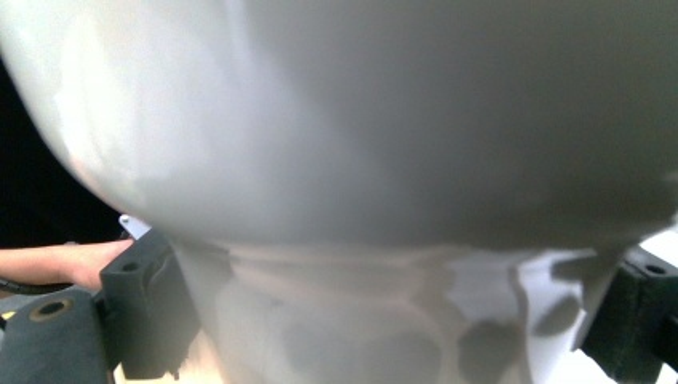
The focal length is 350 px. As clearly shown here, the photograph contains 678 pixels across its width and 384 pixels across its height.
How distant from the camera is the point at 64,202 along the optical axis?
1333mm

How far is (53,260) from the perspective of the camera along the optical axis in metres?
0.39

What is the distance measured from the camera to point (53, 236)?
1.34 m

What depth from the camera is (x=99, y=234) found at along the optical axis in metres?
1.44

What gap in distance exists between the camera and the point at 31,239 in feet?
4.27

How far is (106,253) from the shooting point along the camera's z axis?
398 mm

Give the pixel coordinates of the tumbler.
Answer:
(360,144)

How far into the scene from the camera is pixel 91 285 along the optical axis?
15.09 inches
